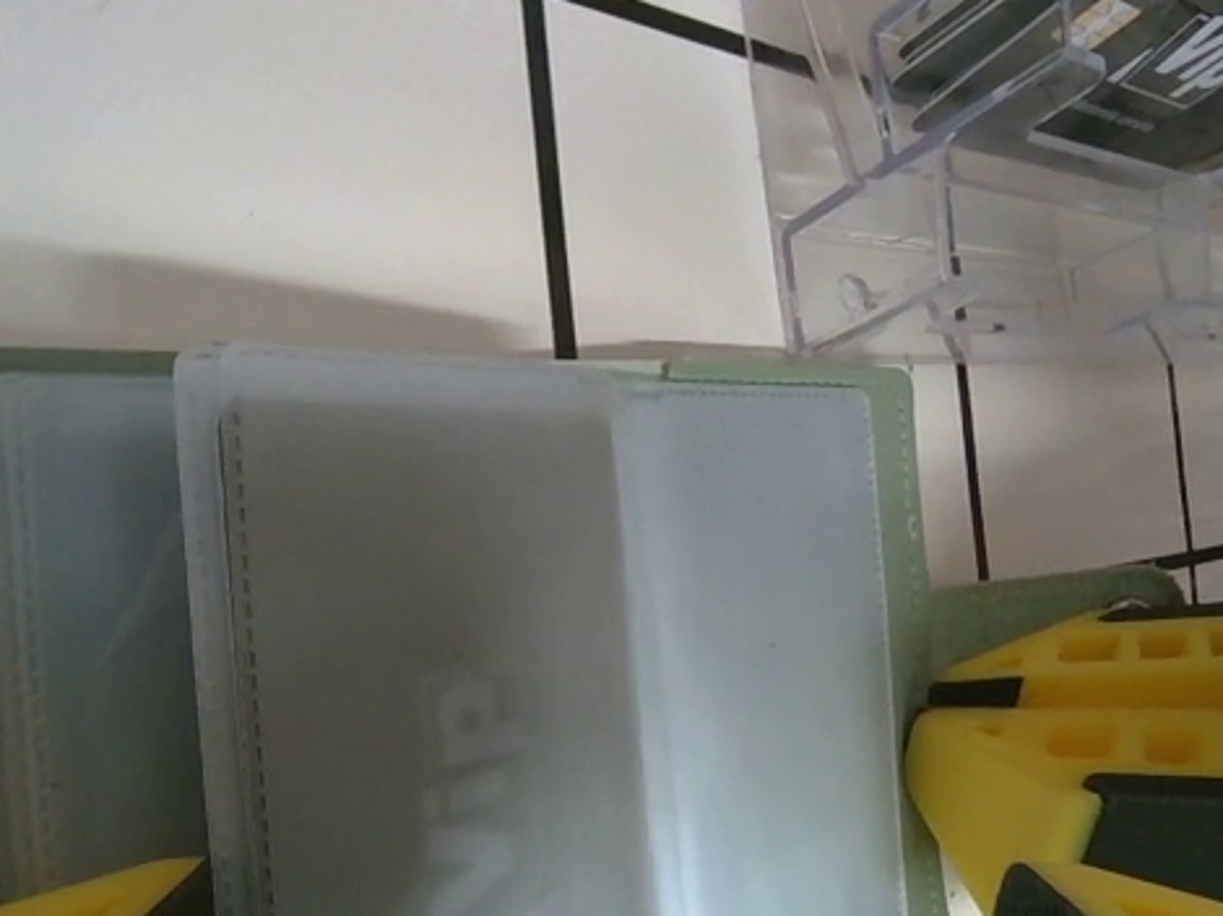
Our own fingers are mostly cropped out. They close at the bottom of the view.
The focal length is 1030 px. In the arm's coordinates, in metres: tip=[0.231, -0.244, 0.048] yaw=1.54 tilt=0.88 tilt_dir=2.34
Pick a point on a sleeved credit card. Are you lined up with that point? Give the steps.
Sleeved credit card: pixel (443, 870)
Where the gripper would land if lowered vertically: (480, 870)
Gap right in the picture ≈ -0.005 m
Gap up in the picture ≈ 0.001 m
Picture right, in the arm's axes = (cos(yaw), sin(yaw)) = (cos(1.54), sin(1.54)) = (0.031, 1.000)
Picture up, in the arm's axes = (-sin(yaw), cos(yaw)) = (-1.000, 0.031)
Move = gap right × picture right + gap up × picture up = -0.005 × (0.031, 1.000) + 0.001 × (-1.000, 0.031) = (-0.001, -0.005) m
New position = tip + move = (0.231, -0.244) + (-0.001, -0.005) = (0.230, -0.249) m
Length of the move = √((-0.001)² + (-0.005)²) = 0.005 m
Lined up (within 0.02 m)? 0.005 < 0.02, so yes
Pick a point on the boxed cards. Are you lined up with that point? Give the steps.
Boxed cards: pixel (1185, 35)
Where the gripper would land if lowered vertically: (480, 870)
Gap right in the picture ≈ 0.094 m
Gap up in the picture ≈ 0.115 m
Picture right, in the arm's axes = (cos(yaw), sin(yaw)) = (cos(1.54), sin(1.54)) = (0.031, 1.000)
Picture up, in the arm's axes = (-sin(yaw), cos(yaw)) = (-1.000, 0.031)
Move = gap right × picture right + gap up × picture up = 0.094 × (0.031, 1.000) + 0.115 × (-1.000, 0.031) = (-0.112, 0.098) m
New position = tip + move = (0.231, -0.244) + (-0.112, 0.098) = (0.119, -0.146) m
Length of the move = √((-0.112)² + 0.098²) = 0.149 m
Lined up (within 0.02 m)? 0.149 ≥ 0.02, so no
